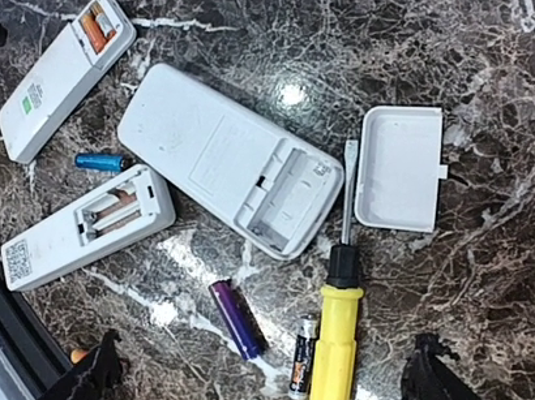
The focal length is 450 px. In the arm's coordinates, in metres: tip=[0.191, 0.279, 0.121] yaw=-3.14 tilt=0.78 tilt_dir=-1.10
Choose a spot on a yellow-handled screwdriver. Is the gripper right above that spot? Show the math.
Yellow-handled screwdriver: pixel (342, 292)
Where the gripper would land: (355, 314)
Offset right in the picture ~ -0.005 m
Offset up in the picture ~ 0.010 m
Picture right, in the arm's axes = (cos(yaw), sin(yaw)) = (cos(-3.14), sin(-3.14)) = (-1.000, -0.002)
Picture up, in the arm's axes = (-sin(yaw), cos(yaw)) = (0.002, -1.000)
Move = offset right * picture right + offset up * picture up = -0.005 * (-1.000, -0.002) + 0.010 * (0.002, -1.000) = (0.005, -0.010) m
New position = tip + move = (0.191, 0.279) + (0.005, -0.010) = (0.196, 0.269) m
Length of the move = sqrt(0.005**2 + (-0.010)**2) = 0.011 m
Lined up (within 0.02 m)? 0.011 < 0.02, so yes
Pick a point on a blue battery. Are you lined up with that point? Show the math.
Blue battery: pixel (116, 164)
Where the gripper would land: (355, 314)
Offset right in the picture ~ -0.143 m
Offset up in the picture ~ 0.079 m
Picture right, in the arm's axes = (cos(yaw), sin(yaw)) = (cos(-3.14), sin(-3.14)) = (-1.000, -0.002)
Picture up, in the arm's axes = (-sin(yaw), cos(yaw)) = (0.002, -1.000)
Move = offset right * picture right + offset up * picture up = -0.143 * (-1.000, -0.002) + 0.079 * (0.002, -1.000) = (0.143, -0.079) m
New position = tip + move = (0.191, 0.279) + (0.143, -0.079) = (0.334, 0.200) m
Length of the move = sqrt(0.143**2 + (-0.079)**2) = 0.163 m
Lined up (within 0.02 m)? 0.163 >= 0.02, so no
